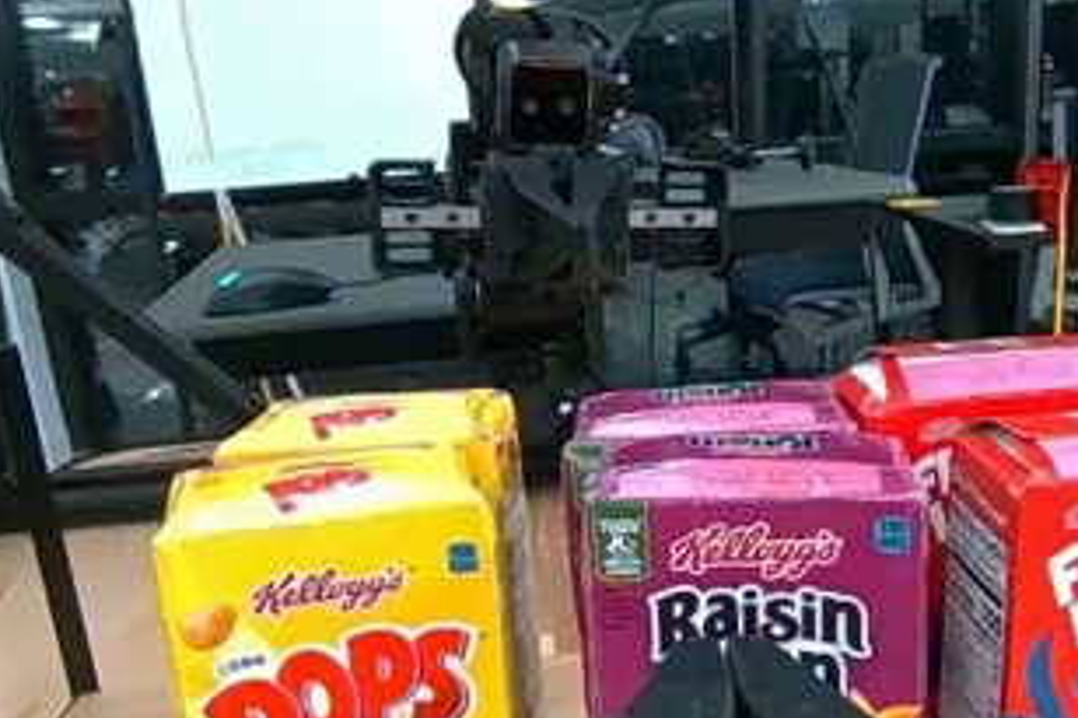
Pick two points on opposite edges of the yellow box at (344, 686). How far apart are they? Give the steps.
Actual size ≈ 7.3 cm
Endpoints: (183, 710), (508, 663)
Size in the image = √((508 - 183)² + (710 - 663)²) = 328 px
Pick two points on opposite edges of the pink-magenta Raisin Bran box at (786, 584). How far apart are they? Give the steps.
Actual size ≈ 7.2 cm
Endpoints: (586, 584), (925, 584)
Size in the image = 925 - 586 = 339 px
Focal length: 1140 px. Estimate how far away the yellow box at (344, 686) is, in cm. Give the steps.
Distance = focal length · actual size / size in the image = 1140 · 7.3 / 328 = 25.4 cm
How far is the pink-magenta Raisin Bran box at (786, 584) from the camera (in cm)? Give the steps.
Distance = focal length · actual size / size in the image = 1140 · 7.2 / 339 = 24.2 cm
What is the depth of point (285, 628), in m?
0.251
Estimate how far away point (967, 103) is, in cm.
356.5
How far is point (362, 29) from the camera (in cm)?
310.3
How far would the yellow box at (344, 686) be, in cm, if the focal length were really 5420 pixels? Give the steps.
Distance = focal length · actual size / size in the image = 5420 · 7.3 / 328 = 120.6 cm
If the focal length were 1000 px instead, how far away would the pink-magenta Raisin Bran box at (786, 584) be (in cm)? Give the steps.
Distance = focal length · actual size / size in the image = 1000 · 7.2 / 339 = 21.2 cm
